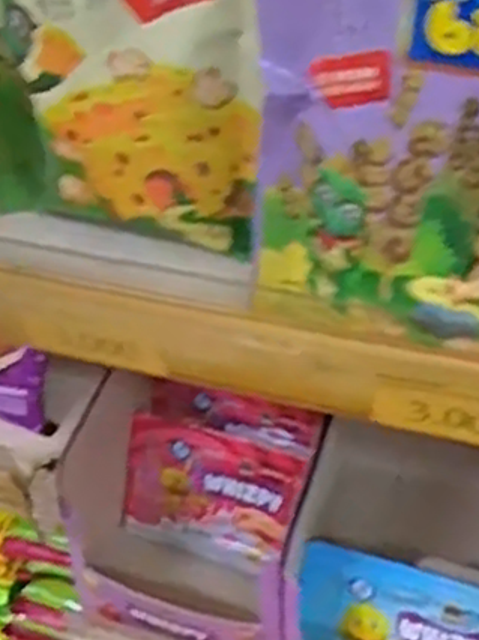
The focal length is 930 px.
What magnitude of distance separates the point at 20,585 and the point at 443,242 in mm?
377

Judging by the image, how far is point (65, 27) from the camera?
27.5cm

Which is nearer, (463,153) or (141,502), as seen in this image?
(463,153)

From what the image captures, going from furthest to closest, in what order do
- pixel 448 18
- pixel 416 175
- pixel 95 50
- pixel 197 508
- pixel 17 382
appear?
pixel 197 508 > pixel 17 382 > pixel 95 50 > pixel 416 175 > pixel 448 18

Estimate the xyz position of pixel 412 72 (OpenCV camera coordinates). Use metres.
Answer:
(0.042, -0.060, 0.224)

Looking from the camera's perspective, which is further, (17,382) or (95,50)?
(17,382)

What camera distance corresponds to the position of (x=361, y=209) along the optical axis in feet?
0.798

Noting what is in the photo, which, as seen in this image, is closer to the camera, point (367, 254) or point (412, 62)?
point (412, 62)

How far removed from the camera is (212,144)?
0.289 metres

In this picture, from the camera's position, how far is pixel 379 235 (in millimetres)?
245

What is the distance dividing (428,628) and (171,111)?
27.4 cm

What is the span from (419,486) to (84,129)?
32.7 centimetres

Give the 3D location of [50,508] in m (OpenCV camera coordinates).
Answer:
(-0.085, 0.084, 0.425)

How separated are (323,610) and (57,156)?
262 mm

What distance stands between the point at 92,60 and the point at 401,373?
0.431ft

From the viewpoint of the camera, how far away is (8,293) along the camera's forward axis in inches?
12.01

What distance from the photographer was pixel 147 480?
1.695ft

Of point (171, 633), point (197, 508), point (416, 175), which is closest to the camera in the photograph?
point (416, 175)

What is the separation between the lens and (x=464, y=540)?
1.719 feet

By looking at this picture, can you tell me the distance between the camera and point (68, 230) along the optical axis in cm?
32.8

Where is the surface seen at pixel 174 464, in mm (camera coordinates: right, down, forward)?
(-35, 77, 511)

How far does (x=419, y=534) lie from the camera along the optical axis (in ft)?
1.723

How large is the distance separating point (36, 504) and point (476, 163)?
26.8cm
